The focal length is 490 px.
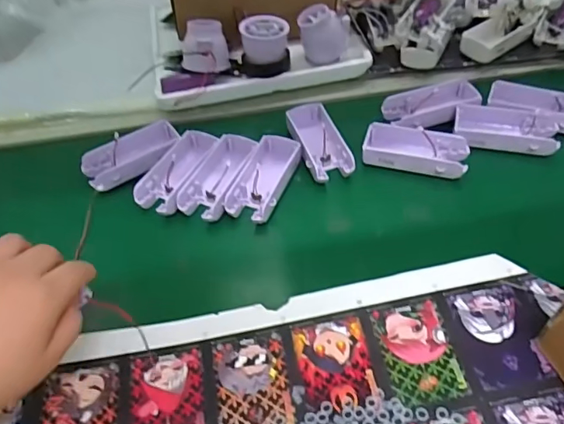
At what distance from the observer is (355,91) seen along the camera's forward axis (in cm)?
63.1

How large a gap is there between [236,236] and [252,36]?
24.4 centimetres

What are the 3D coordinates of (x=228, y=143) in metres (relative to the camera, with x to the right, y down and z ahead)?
(-0.061, -0.078, 0.560)

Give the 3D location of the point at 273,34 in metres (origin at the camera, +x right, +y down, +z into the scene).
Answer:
(-0.010, -0.211, 0.585)

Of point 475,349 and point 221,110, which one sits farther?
point 221,110

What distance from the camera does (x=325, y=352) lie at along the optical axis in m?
0.396

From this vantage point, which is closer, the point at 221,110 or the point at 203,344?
the point at 203,344

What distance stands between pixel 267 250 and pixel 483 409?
0.799ft

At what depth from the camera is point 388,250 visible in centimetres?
49.9

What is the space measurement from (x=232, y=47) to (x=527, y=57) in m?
0.378

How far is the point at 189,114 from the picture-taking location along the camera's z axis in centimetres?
62.0

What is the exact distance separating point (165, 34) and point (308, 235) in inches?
15.88

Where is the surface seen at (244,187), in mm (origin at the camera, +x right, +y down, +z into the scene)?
(-40, -25, 518)

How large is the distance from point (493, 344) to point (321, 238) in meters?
0.188

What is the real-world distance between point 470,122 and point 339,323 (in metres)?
0.297

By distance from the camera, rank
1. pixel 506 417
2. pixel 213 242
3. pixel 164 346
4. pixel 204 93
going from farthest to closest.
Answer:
pixel 204 93 > pixel 213 242 > pixel 164 346 > pixel 506 417

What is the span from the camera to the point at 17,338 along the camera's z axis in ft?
0.934

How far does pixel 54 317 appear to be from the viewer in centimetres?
31.2

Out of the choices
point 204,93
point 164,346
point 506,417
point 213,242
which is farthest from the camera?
point 204,93

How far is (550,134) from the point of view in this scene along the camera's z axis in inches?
21.40

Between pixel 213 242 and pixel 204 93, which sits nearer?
pixel 213 242

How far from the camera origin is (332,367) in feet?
1.272

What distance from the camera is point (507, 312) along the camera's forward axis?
402 mm
